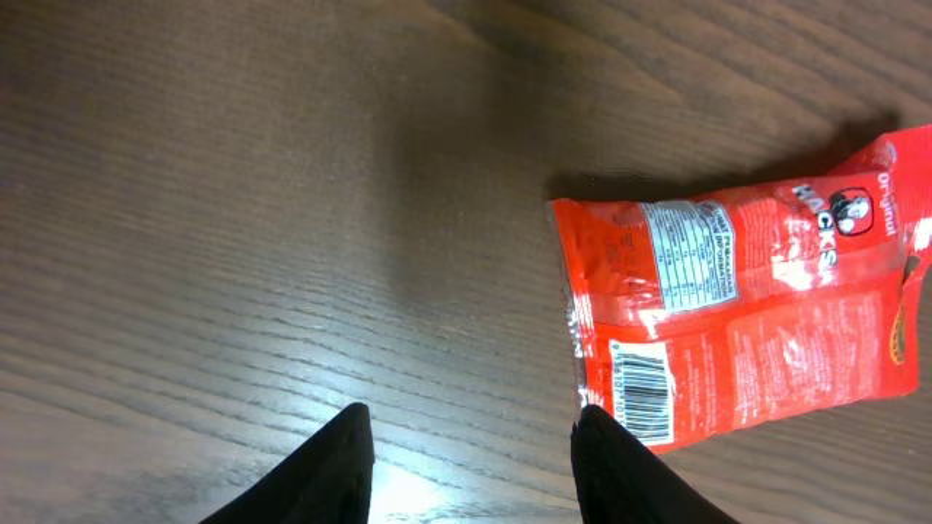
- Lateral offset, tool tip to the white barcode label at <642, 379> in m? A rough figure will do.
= 0.07 right
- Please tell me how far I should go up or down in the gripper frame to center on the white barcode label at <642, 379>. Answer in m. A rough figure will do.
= 0.04 down
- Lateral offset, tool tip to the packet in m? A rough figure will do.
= 0.10 right
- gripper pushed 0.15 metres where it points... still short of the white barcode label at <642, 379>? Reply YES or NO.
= NO
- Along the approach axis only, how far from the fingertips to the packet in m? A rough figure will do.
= 0.08
